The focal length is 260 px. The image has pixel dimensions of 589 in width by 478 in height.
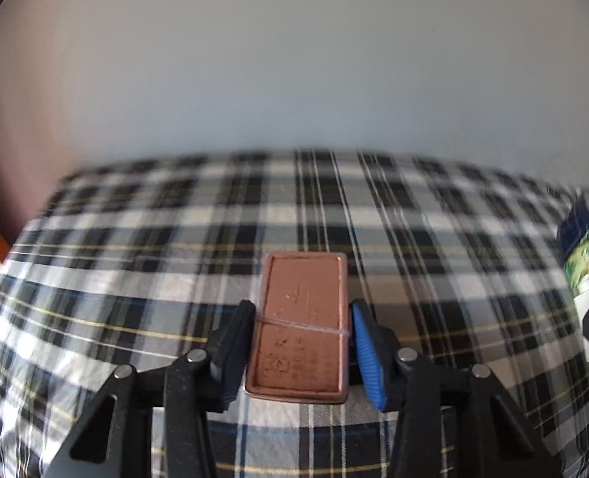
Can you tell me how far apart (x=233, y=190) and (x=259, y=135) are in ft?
0.28

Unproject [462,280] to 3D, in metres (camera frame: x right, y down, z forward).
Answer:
(0.121, 0.030, 0.154)

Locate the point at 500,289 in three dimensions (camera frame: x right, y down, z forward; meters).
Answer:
(0.157, 0.038, 0.146)

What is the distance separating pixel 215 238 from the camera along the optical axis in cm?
18.2

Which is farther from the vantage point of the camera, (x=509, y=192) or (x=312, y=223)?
(x=509, y=192)

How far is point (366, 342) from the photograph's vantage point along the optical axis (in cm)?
8.6

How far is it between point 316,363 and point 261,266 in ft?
0.28

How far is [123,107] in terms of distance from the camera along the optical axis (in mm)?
226

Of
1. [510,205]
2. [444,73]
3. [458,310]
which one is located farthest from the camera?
[510,205]

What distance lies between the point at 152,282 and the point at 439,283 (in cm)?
19.5

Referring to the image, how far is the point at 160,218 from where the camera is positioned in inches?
7.78

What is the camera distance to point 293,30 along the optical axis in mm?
186

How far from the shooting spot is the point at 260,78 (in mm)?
222

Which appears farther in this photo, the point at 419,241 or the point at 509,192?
the point at 509,192

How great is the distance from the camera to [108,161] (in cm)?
27.3

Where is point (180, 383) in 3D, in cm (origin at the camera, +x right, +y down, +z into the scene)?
(-3.5, 4.4, 6.3)

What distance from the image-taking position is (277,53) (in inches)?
8.02

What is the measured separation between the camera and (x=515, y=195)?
240 mm

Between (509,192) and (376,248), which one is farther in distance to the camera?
(509,192)

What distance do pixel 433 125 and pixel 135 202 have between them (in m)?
0.34

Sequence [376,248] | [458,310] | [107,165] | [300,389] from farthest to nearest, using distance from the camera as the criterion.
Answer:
[107,165] → [376,248] → [458,310] → [300,389]

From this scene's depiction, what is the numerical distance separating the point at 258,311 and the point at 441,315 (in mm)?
112

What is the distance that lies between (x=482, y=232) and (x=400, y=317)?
0.433 ft
